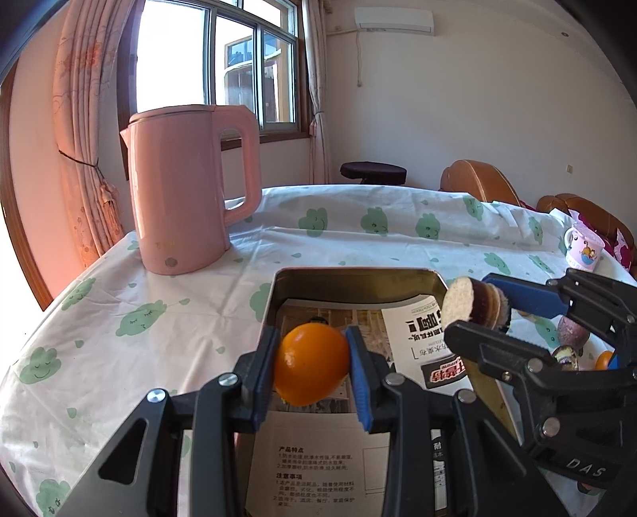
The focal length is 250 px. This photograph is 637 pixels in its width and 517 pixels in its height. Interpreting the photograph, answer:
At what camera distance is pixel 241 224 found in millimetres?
386

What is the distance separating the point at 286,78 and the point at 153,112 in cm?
217.9

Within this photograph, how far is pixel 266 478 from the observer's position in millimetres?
103

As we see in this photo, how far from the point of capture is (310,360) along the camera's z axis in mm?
93

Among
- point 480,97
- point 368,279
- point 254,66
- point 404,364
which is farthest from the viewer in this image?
point 480,97

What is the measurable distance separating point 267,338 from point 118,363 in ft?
0.59

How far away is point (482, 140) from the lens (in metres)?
1.70

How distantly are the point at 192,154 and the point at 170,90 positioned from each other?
3.629ft

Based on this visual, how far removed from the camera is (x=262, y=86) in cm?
137.5

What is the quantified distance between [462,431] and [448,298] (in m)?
0.08

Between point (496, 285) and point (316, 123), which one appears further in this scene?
point (316, 123)

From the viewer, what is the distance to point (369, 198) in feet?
1.25

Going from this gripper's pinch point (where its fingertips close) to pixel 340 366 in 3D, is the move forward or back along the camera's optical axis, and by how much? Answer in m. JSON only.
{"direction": "back", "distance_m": 0.034}

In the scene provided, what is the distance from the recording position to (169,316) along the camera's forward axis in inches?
8.75

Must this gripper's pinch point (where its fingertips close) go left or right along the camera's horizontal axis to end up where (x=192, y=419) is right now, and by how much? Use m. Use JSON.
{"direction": "left", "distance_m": 0.039}

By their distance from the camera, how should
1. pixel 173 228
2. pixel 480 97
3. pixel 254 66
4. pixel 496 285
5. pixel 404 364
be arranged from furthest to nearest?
1. pixel 480 97
2. pixel 254 66
3. pixel 173 228
4. pixel 404 364
5. pixel 496 285

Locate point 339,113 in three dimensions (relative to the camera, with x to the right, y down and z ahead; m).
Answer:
(0.287, -1.641, 2.120)

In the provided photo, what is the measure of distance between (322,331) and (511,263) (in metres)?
0.38

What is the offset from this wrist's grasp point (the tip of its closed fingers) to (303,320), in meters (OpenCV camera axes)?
(-0.007, 0.009, 0.087)

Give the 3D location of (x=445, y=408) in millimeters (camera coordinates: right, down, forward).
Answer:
(45, 46, 64)

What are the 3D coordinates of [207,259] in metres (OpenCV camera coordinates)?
(-0.139, -0.017, 0.305)

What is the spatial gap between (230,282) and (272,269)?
2.11 inches

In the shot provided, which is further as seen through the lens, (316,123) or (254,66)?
(316,123)

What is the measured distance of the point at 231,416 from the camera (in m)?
0.06

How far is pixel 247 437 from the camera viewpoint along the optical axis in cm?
11.4

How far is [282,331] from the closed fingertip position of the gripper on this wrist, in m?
0.08

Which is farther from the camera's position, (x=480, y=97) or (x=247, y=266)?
(x=480, y=97)
